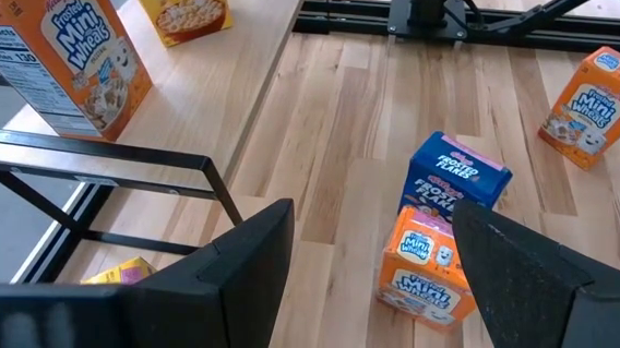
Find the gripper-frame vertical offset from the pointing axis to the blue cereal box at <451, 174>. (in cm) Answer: The up/down offset of the blue cereal box at <451, 174> from the tool axis, in the gripper's own frame, is 5.6 cm down.
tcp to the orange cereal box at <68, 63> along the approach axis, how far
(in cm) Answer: Something like 13.5 cm.
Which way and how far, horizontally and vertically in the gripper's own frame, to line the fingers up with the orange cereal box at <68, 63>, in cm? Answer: Aligning the claw with the orange cereal box at <68, 63> in the gripper frame takes 19.0 cm left and 3.4 cm up.
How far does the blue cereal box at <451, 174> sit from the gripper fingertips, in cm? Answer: The fingertips are 18.9 cm from the blue cereal box at <451, 174>.
